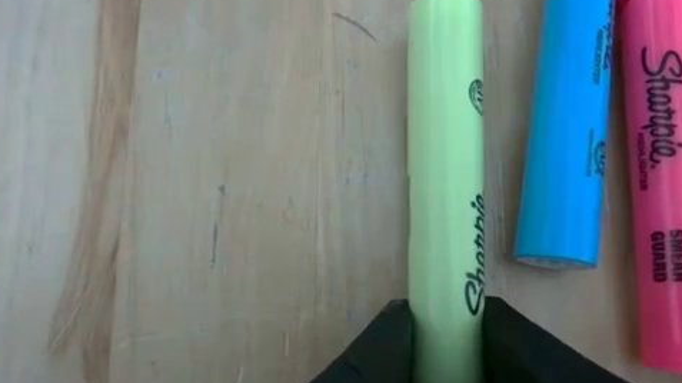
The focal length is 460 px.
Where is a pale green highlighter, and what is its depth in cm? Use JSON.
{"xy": [445, 179], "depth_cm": 9.4}
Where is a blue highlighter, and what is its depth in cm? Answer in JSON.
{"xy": [572, 122], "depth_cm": 9.6}
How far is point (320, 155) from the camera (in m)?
0.107
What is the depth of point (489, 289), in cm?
10.7
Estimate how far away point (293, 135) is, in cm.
10.7
